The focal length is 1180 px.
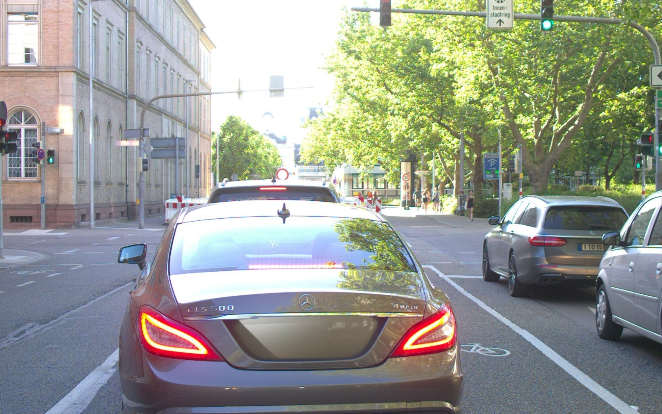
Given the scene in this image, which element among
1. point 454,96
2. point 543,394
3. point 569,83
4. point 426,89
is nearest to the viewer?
point 543,394

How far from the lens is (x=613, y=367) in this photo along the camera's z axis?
34.3 ft

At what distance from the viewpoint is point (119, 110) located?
170 ft

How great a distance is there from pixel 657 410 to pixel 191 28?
6962 centimetres

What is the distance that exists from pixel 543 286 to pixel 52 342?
7434 mm

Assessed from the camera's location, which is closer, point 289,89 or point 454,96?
point 289,89

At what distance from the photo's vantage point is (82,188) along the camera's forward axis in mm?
44326

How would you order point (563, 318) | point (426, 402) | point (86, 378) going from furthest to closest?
point (563, 318)
point (86, 378)
point (426, 402)

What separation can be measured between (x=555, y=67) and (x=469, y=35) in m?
4.03

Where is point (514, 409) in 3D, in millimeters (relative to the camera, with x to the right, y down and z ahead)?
(1295, 1430, 8226)

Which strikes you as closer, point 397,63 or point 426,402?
point 426,402

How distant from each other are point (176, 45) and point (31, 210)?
2609 centimetres

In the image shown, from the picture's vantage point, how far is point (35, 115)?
44.6 metres

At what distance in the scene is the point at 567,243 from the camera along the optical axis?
16.0 meters

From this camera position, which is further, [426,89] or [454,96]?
[426,89]

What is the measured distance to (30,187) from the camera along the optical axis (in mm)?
44360

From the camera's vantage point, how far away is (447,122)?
72578mm

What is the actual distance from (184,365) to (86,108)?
40097 millimetres

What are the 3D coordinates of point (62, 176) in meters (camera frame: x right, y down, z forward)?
(-10.00, -0.99, 44.32)

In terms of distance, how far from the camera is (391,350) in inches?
226

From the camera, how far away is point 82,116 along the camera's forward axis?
44.3 meters

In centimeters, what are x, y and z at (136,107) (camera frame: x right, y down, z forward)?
(-918, -452, 5625)

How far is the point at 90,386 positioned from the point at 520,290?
8.99 metres
